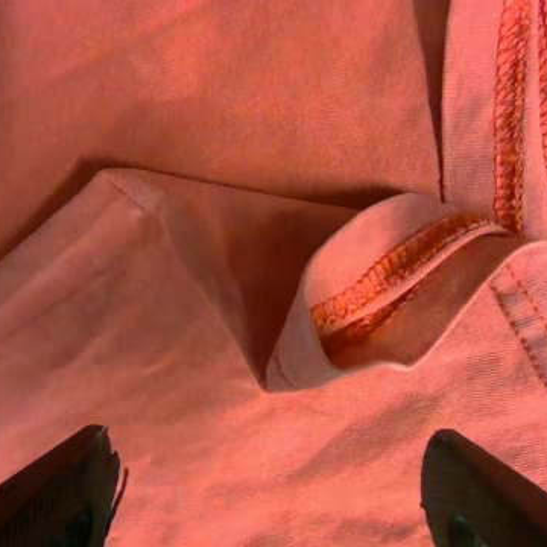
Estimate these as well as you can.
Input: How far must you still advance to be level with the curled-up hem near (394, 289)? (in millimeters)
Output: 33 mm
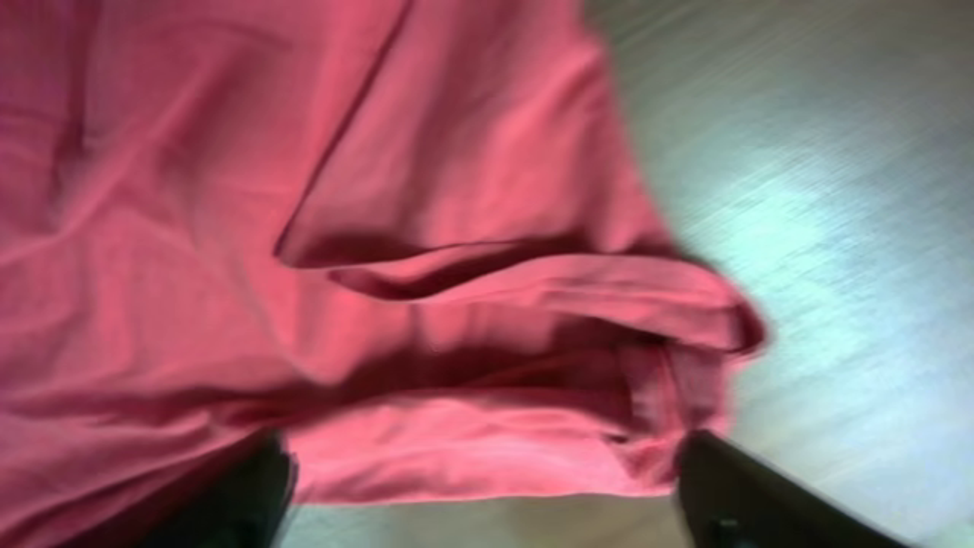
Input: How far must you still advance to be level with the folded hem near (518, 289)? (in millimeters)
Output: 138 mm
